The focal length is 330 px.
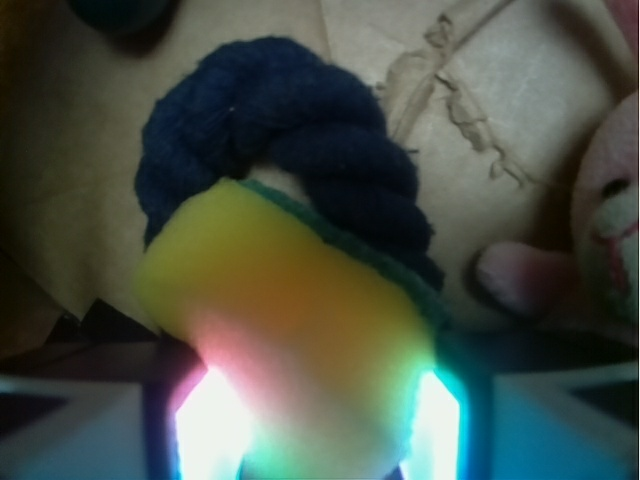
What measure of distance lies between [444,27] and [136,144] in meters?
0.071

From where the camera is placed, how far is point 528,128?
61 millimetres

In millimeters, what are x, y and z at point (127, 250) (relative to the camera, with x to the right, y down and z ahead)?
(-44, 1, 81)

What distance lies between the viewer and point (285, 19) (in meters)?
0.066

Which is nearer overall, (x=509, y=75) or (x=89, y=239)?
(x=509, y=75)

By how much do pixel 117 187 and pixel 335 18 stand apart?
0.062 metres

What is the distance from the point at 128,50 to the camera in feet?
0.238

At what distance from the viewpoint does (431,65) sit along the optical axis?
0.062m

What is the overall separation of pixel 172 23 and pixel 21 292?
83 millimetres

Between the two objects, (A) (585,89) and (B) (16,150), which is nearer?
(A) (585,89)

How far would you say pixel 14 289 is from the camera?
8.8 centimetres

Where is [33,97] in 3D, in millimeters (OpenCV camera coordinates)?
(-67, -37, 75)

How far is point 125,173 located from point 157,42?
0.031 meters

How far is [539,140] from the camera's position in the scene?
0.199 ft

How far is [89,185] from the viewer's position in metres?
0.080

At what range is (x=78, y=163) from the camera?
0.079 m

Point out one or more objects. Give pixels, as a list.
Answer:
- dark blue twisted rope (290,131)
